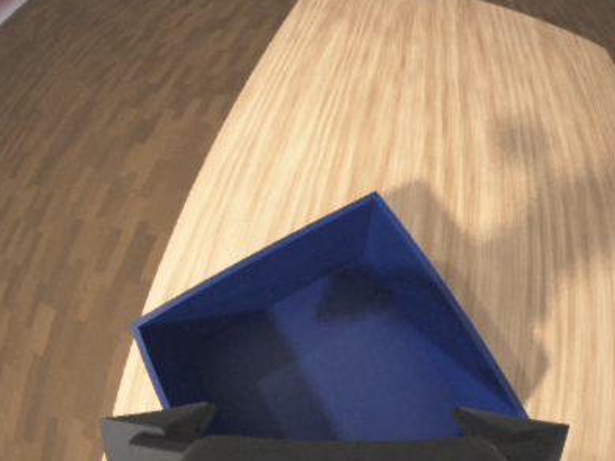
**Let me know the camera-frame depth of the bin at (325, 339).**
22.4cm

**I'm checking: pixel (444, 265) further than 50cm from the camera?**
No

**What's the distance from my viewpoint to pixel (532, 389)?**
19.8cm

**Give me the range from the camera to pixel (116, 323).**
93.3cm

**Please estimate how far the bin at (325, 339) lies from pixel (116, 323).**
93.3cm

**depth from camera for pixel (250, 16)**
167.7cm

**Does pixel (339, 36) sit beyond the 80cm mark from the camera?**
No

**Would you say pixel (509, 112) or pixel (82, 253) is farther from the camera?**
Pixel (82, 253)

